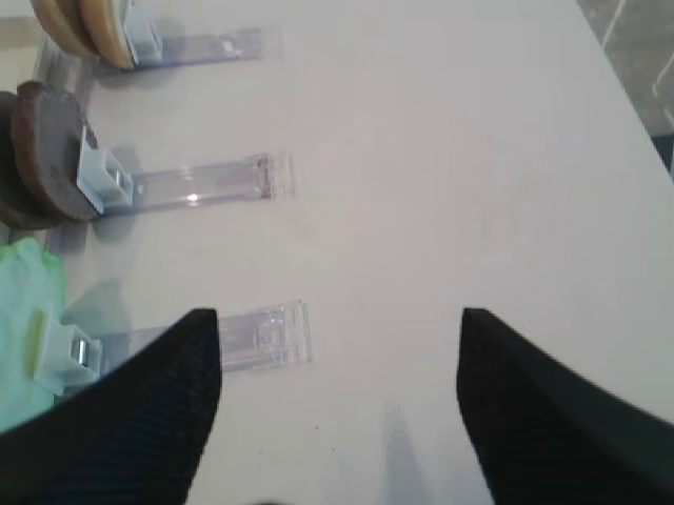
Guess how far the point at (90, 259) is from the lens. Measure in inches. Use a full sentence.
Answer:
The distance from the camera to the point at (90, 259) is 14.3 in.
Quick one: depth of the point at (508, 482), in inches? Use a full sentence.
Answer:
Relative to the camera, the point at (508, 482) sits at a depth of 3.7 in.
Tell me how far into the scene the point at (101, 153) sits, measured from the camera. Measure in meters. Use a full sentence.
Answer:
From where the picture was taken, the point at (101, 153) is about 0.350 m away.
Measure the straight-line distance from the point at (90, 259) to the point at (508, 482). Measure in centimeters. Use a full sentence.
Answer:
Measured in 3D, the distance from the point at (90, 259) to the point at (508, 482) is 34.1 cm.
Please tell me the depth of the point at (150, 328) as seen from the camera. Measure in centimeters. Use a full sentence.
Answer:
The point at (150, 328) appears at a camera distance of 33.4 cm.
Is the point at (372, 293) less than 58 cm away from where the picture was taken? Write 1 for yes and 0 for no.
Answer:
1
